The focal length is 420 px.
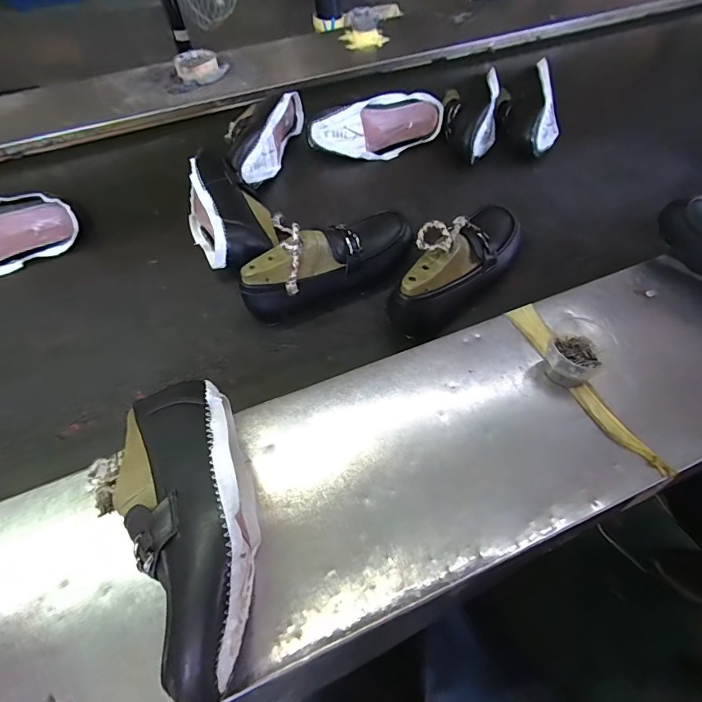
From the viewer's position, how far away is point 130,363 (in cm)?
52.5

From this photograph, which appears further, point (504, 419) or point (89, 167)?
point (89, 167)

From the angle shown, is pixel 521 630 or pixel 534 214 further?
pixel 521 630

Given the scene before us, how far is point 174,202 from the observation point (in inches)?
28.20

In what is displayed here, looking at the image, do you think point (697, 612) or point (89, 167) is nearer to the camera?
point (89, 167)

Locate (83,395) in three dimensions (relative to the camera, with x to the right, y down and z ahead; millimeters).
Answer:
(-315, 53, 500)

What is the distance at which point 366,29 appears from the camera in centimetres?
92.1

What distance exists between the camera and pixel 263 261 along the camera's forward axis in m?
0.502

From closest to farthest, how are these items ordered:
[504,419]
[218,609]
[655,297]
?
[218,609], [504,419], [655,297]

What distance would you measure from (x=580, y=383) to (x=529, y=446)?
3.47 inches

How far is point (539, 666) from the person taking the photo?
80.2 cm

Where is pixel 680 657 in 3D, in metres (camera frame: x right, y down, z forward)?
(0.624, 0.580, 0.803)

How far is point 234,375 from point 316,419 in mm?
134

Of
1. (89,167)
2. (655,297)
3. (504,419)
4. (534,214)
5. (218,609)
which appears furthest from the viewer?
(89,167)

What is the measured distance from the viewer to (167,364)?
0.522m

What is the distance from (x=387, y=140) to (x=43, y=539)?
29.09 inches

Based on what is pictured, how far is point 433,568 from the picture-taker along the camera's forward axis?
0.356 metres

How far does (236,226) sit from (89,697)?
498 mm

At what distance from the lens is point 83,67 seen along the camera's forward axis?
1.981 m

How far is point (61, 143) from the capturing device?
0.759 meters

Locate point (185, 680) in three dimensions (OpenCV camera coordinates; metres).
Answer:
(-0.103, 0.207, 0.266)

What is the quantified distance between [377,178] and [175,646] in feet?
2.188

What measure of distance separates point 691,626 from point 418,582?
0.857m
